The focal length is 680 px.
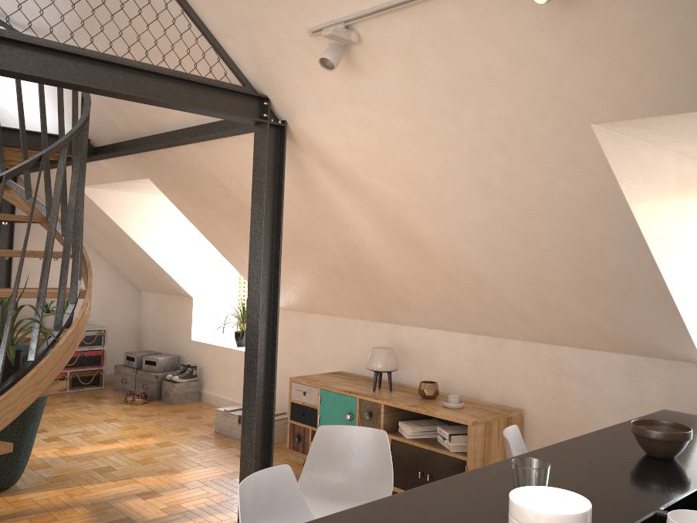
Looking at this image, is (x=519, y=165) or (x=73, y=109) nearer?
(x=519, y=165)

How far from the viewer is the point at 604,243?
3.41 m

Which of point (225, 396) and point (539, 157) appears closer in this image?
point (539, 157)

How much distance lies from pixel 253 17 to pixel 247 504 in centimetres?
232

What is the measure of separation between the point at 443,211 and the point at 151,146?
2300mm

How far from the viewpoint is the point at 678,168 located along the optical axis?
11.5ft

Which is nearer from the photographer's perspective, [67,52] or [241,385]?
[67,52]

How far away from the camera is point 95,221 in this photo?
7302 millimetres

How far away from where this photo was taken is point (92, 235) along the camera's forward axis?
7.75m

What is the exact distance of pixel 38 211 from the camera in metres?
4.74

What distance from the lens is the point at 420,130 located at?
343cm

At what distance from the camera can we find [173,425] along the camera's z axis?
251 inches

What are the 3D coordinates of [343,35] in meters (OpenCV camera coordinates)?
(-0.02, -1.02, 3.05)

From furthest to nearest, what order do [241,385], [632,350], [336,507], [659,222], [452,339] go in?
[241,385] → [452,339] → [632,350] → [659,222] → [336,507]

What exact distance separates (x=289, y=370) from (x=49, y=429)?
2145 mm

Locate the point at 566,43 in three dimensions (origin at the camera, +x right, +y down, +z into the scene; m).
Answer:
(0.84, -0.84, 2.59)

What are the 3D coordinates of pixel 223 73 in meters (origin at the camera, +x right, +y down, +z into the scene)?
(-0.73, -1.09, 3.92)

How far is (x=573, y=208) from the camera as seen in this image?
3.32m

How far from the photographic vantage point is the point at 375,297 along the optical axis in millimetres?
5255

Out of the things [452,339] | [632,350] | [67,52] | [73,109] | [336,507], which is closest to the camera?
[336,507]

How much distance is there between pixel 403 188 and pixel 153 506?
8.28 feet

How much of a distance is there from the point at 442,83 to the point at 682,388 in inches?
88.0

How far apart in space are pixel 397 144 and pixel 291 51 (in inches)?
29.0
